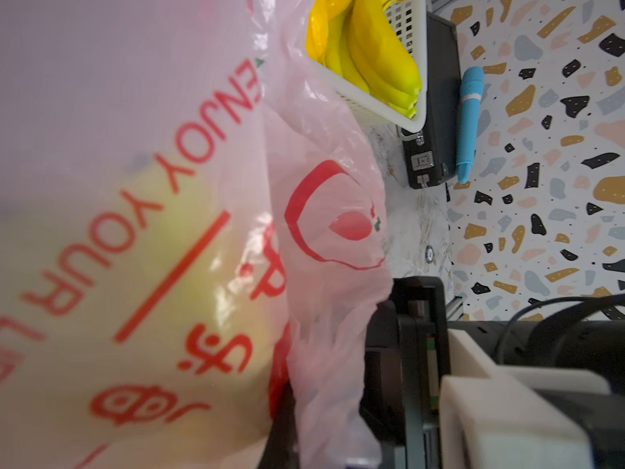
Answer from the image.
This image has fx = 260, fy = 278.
Could you check if point column 613, row 228 is closer to the camera than 100cm? Answer yes or no.
Answer:
yes
dist point column 554, row 39 to point column 418, row 240? Reply in plain English.
Answer:
As the crow flies, point column 554, row 39 to point column 418, row 240 is 47.2cm.
camera to point column 501, row 290 distance pls
Reply in plain English.
Answer:
Point column 501, row 290 appears at a camera distance of 71.5cm.
Tell me the distance between point column 343, row 451 and point column 613, row 228. Reply in plain English.
Answer:
A string stretched from point column 343, row 451 to point column 613, row 228 would measure 79.0cm.
